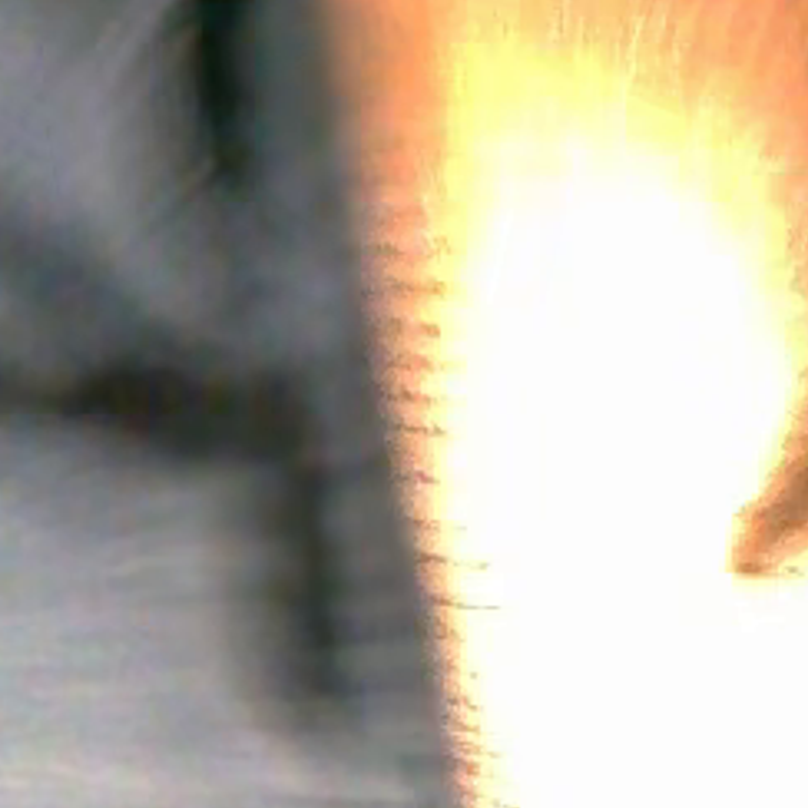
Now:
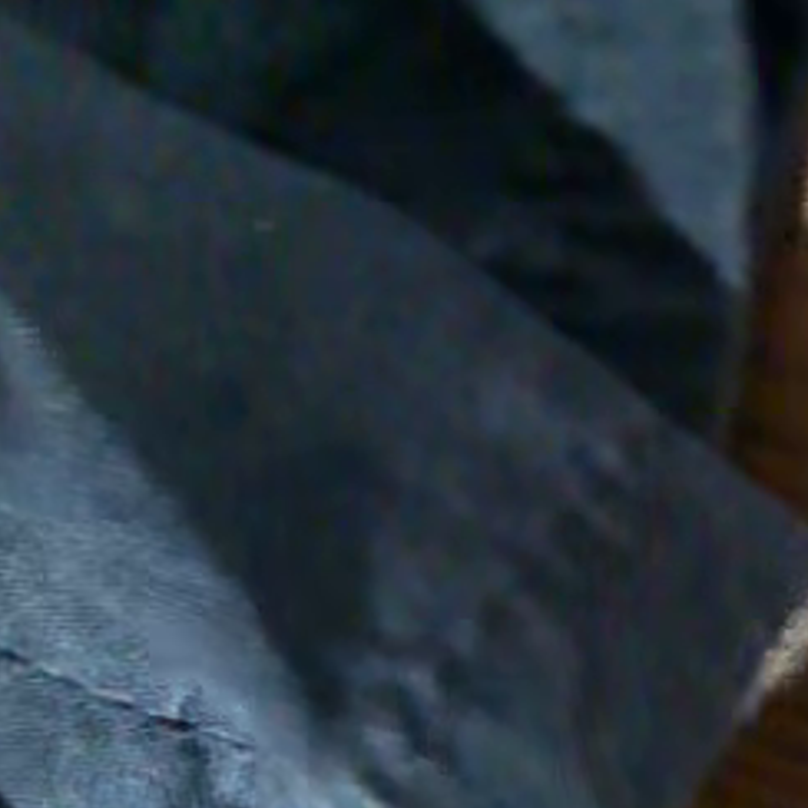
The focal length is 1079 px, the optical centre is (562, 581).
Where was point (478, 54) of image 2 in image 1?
out of view
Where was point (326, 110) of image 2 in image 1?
out of view
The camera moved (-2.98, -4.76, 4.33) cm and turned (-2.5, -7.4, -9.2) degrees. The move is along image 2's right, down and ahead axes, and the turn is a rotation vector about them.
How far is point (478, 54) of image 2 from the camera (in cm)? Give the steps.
Same point in image 1: out of view, so can't triangulate
Depth ≈ 6.6 cm
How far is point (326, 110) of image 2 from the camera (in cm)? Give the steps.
Same point in image 1: out of view, so can't triangulate
Depth ≈ 7.2 cm
